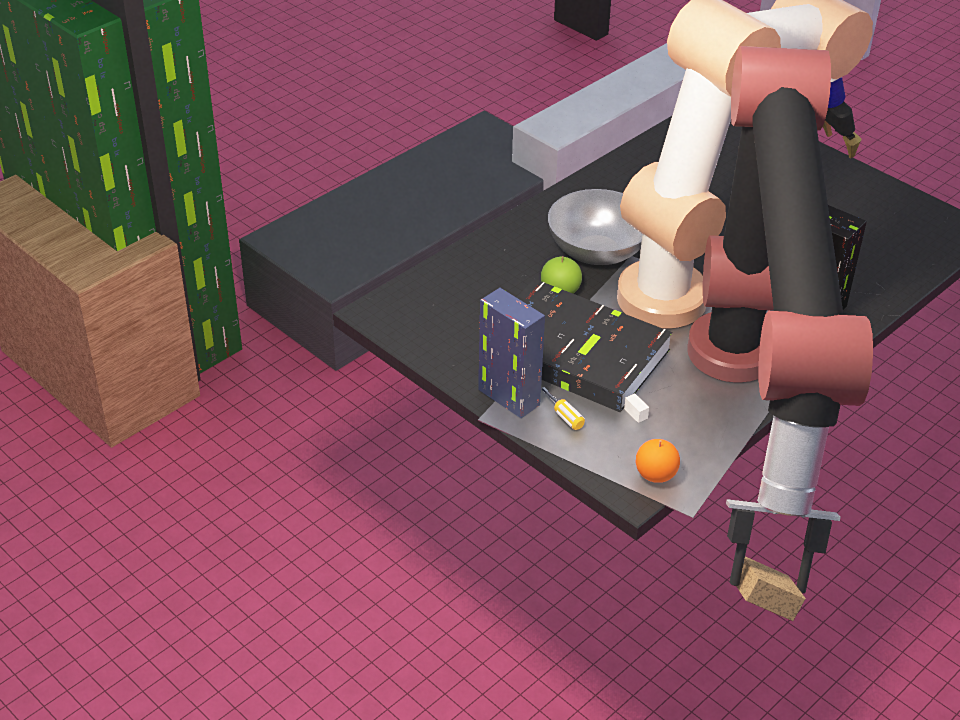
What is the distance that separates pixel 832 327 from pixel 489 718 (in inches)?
49.66

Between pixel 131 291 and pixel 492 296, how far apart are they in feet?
3.805

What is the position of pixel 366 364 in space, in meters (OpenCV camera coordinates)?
(-0.259, 0.010, 3.336)

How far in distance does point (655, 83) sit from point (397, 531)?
1403 mm

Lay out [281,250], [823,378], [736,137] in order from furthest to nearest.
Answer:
1. [281,250]
2. [736,137]
3. [823,378]

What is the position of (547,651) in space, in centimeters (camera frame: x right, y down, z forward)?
(12.6, 54.6, 274.1)

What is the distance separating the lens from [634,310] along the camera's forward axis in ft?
7.354

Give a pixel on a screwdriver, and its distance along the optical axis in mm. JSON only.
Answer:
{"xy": [566, 411], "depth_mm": 2073}

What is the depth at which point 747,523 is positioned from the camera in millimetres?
1701

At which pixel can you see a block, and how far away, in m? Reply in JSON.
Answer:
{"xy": [636, 408], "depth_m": 2.078}

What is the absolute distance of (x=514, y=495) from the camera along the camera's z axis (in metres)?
3.038

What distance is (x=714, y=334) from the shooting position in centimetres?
215.4

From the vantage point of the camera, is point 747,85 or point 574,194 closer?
point 747,85

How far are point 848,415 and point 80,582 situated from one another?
1.666 metres

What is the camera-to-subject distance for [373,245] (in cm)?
333.3

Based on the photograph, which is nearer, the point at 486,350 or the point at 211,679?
the point at 486,350

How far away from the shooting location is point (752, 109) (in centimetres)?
184.2

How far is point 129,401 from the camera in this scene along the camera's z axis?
3090 mm

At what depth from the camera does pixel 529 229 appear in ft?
7.984
